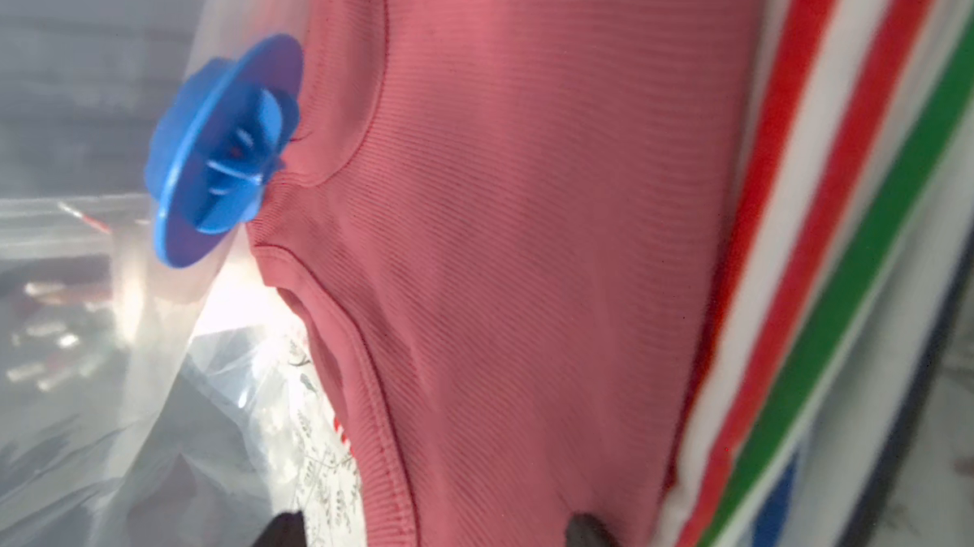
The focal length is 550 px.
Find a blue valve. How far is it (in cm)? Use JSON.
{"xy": [227, 127], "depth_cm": 10.3}
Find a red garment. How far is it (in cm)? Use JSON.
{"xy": [487, 231], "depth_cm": 12.3}
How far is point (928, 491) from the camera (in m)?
0.083
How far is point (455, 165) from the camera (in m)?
0.130
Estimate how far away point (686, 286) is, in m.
0.082
